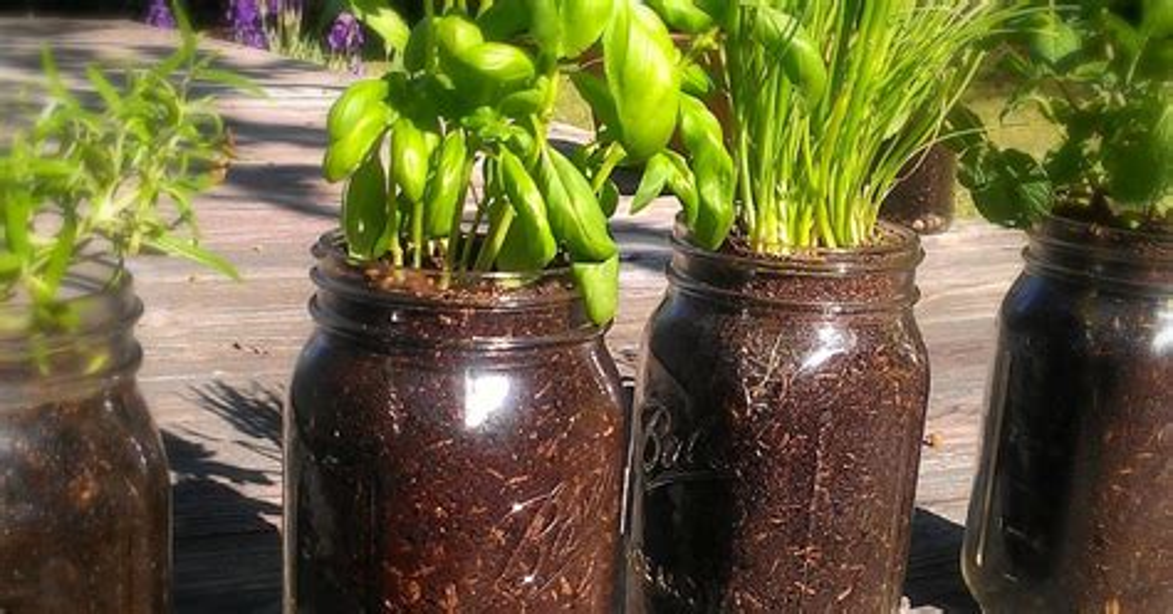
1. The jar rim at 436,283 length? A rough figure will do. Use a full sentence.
Lengthwise, the jar rim at 436,283 comes in at around 7cm.
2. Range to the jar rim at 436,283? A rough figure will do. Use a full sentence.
In camera coordinates, the jar rim at 436,283 has a depth of 67cm.
